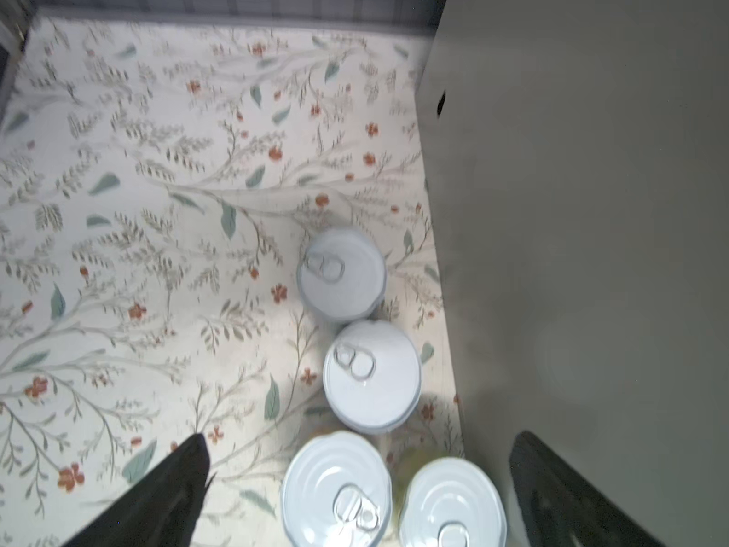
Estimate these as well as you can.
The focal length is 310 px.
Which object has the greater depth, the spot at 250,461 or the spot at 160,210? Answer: spot at 160,210
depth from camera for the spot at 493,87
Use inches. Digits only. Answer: 8.6
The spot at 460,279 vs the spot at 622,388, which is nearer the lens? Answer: spot at 622,388
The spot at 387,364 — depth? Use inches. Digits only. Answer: 9.3
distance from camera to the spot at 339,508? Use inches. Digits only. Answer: 8.1
